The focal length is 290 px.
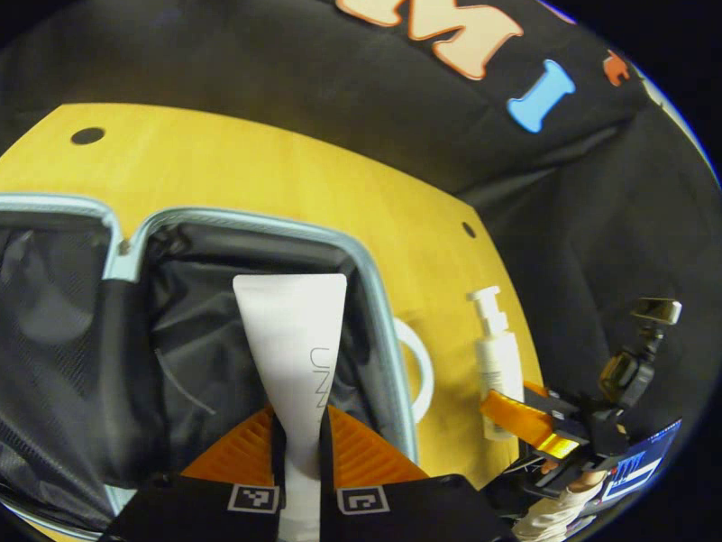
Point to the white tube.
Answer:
(290, 359)

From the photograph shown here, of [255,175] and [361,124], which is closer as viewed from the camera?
[255,175]

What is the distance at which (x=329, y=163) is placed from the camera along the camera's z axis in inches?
19.25

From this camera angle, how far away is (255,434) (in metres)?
0.09

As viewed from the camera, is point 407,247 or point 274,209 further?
point 407,247

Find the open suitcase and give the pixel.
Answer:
(29,359)

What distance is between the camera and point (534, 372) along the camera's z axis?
0.65 metres

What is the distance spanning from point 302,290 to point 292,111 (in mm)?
492

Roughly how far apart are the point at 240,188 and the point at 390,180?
36.1 centimetres

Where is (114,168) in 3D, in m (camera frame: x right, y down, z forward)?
(-0.288, -0.155, 0.234)

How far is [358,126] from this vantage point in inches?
20.28

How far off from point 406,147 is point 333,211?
0.33 meters

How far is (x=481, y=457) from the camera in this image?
33.3 cm

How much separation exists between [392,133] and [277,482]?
2.102 feet

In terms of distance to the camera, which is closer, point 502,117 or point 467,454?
point 467,454

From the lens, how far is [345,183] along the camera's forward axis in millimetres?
474

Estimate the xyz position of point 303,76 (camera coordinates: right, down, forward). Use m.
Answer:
(-0.073, -0.374, 0.374)

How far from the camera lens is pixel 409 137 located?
22.37 inches

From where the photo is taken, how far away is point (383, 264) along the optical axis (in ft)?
1.34

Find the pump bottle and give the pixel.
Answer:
(496, 367)
